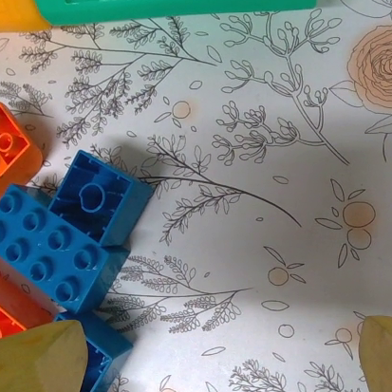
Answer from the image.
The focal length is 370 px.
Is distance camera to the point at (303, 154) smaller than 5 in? No
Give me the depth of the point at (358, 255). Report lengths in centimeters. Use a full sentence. Relative to the camera, the point at (358, 255) sits at a depth of 14.8 cm.
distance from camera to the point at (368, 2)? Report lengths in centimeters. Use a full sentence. Looking through the camera, the point at (368, 2) is about 15.8 cm away.
